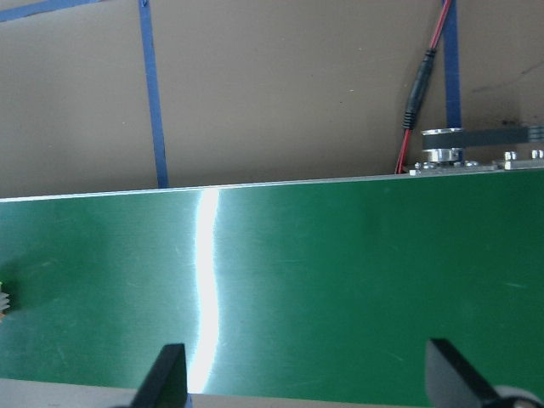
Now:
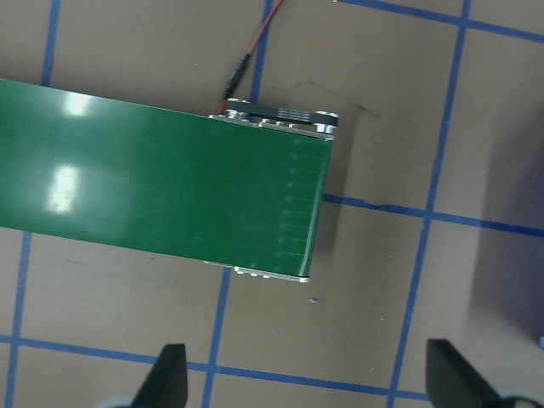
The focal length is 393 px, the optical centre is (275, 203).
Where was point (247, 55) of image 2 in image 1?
[431, 51]
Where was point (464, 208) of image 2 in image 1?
out of view
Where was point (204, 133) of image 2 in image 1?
[409, 201]
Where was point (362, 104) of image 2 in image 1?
out of view
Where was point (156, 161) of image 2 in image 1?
[342, 260]
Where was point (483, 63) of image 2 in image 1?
out of view
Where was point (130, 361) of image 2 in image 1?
out of view
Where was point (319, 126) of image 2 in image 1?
out of view
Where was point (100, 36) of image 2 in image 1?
[215, 91]
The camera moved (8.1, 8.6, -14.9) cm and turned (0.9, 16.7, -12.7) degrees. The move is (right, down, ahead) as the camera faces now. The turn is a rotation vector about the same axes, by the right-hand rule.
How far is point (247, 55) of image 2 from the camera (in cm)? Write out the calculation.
In image 1: (431, 51)
Lens distortion: small
Corrected for the turn = (431, 51) rotated by (-0.9, -16.7, 12.7) degrees = (335, 92)
Shift in x = 335 - 247 = 88 px
Pixels from centre = 335 - 275 = 60 px
Depth = (focal length · move right - pixels from centre · move ahead) / shift = (393 · 8.1 - 60 · (-14.9)) / 88 = (3183.3 - (-894)) / 88 = 4077.3 / 88 = 46.3 cm
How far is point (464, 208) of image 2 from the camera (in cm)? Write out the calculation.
In image 1: out of view, so can't triangulate
Depth by eye ≈ 50.4 cm
